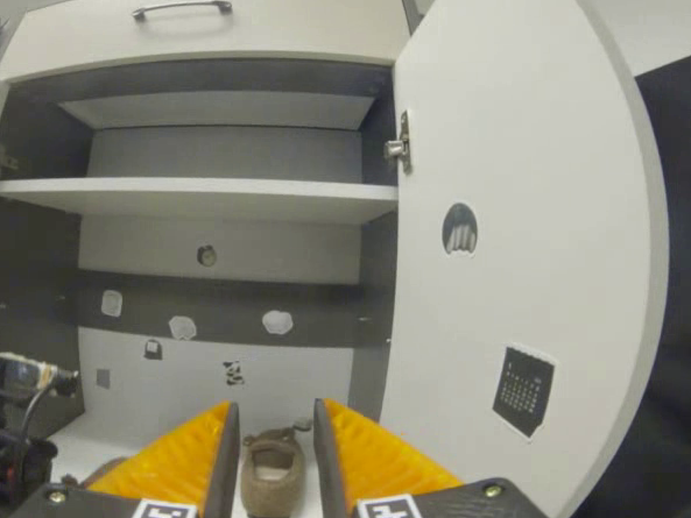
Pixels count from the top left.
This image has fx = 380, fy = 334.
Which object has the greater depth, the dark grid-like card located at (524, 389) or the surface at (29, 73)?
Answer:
the surface at (29, 73)
